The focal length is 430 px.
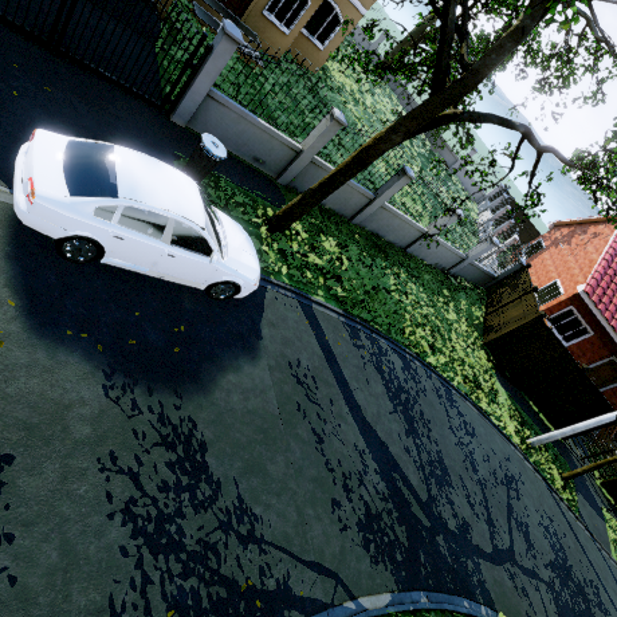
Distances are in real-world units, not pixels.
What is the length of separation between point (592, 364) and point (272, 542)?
23502 mm

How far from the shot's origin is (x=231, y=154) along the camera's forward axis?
12191mm

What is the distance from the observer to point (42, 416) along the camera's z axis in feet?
16.4

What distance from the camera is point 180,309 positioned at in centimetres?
774

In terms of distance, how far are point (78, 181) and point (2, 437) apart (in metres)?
3.73

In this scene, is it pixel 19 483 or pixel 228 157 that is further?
pixel 228 157

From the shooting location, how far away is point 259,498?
6.71 m

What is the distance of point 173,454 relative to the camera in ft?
19.8

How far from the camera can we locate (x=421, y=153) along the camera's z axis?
32.0 m

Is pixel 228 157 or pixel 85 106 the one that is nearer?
pixel 85 106

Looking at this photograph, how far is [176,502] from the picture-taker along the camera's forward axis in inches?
223

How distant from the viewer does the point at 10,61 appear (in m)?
7.89

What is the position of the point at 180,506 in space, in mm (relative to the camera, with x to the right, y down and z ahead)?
(-1803, 2789, 5667)

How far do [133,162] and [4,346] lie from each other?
11.1 ft

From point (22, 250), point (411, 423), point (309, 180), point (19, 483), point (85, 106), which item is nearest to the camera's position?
point (19, 483)

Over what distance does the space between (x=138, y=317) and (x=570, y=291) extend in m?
22.8

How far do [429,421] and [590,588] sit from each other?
28.0 ft

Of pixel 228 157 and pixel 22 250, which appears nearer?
pixel 22 250

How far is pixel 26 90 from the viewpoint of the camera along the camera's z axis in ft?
25.6

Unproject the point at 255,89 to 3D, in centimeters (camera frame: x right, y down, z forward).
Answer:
(-189, -747, 1543)

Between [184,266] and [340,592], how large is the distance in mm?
6153

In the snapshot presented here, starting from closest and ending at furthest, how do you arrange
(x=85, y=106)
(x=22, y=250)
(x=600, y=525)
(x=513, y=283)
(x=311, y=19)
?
(x=22, y=250) < (x=85, y=106) < (x=600, y=525) < (x=311, y=19) < (x=513, y=283)

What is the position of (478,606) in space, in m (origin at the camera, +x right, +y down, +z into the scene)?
(3.77, 6.68, 9.37)
